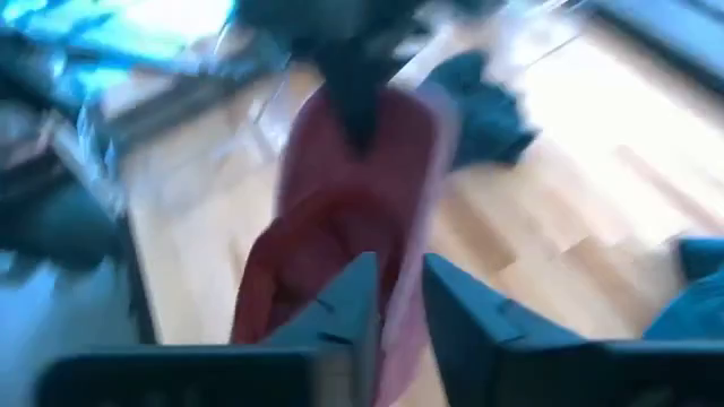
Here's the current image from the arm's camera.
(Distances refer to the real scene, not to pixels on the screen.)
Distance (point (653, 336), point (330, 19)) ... 390 mm
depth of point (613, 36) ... 511 mm
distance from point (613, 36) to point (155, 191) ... 694 mm
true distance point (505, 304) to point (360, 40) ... 183 mm
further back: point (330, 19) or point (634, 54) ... point (634, 54)
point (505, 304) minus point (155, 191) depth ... -460 mm
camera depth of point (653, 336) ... 337 mm
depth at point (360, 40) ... 211 mm
